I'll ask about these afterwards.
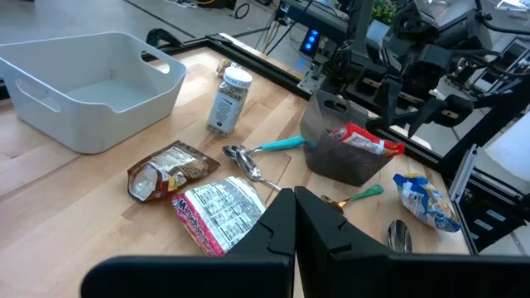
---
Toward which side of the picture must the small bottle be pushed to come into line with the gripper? Right.
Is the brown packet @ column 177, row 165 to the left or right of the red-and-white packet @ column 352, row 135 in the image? Left.
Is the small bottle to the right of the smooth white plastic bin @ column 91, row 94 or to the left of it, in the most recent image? Right.
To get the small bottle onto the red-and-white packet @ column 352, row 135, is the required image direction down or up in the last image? Down.
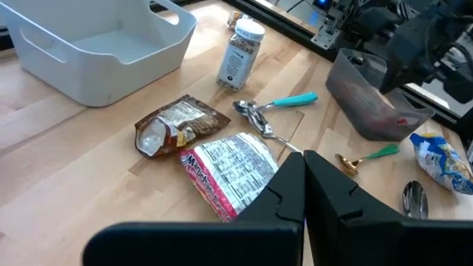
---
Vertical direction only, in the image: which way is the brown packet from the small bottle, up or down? Down.
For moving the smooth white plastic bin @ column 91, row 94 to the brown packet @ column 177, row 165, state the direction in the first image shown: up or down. Down.
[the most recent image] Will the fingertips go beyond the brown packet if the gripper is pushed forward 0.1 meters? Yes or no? No.
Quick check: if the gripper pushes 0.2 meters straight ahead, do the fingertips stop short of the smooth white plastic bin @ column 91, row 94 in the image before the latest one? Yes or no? Yes.
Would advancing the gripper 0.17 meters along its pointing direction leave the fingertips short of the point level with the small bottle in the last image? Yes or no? Yes.
